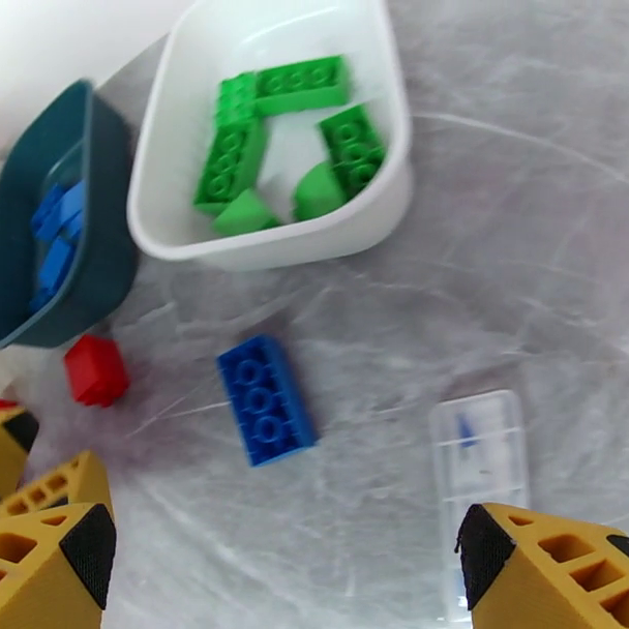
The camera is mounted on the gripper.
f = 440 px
- Which is closer to the gripper's fingertips, the teal container located at (97, 149) or the white container located at (225, 37)?
A: the teal container
B: the white container
- A: the teal container
- What displacement of the green brick located at (317, 84), in camera-frame left/right, up/down and forward/back, would make it coincide with the teal container located at (97, 149)?
A: right by 16.6 cm, down by 1.9 cm, forward by 4.8 cm
B: left by 16.6 cm, down by 1.9 cm, forward by 4.8 cm
- B: left by 16.6 cm, down by 1.9 cm, forward by 4.8 cm
- Which way across the photo must the white container located at (225, 37) be dragged so that it reaches the red lego located at (95, 367)? Select right or left.
A: right
B: left
- B: left
- Is the red lego located at (95, 367) down or up from the teal container located at (97, 149), going by the image?
A: down
B: up
- A: down
